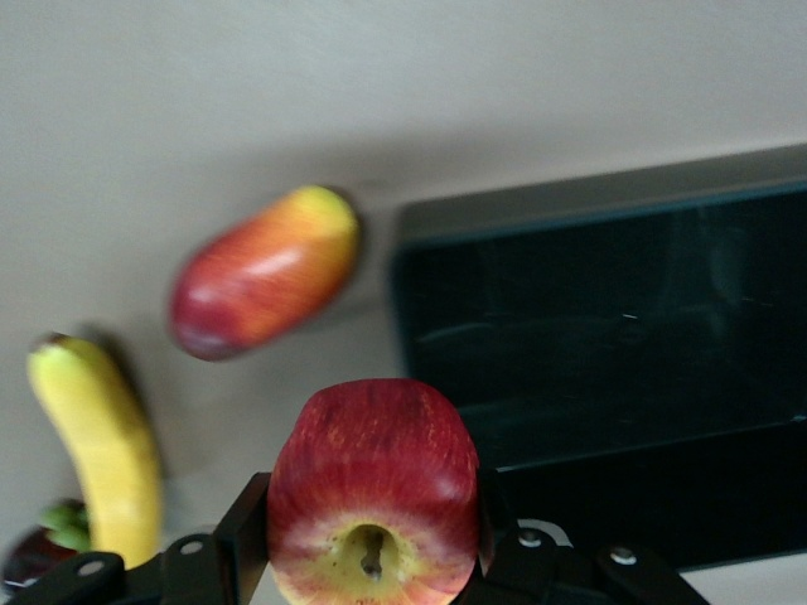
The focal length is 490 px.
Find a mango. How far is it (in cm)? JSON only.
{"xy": [264, 275], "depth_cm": 24.5}
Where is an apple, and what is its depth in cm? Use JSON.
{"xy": [373, 492], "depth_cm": 12.7}
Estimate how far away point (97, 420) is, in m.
0.296
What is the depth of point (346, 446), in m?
0.132
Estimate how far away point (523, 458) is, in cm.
38.5
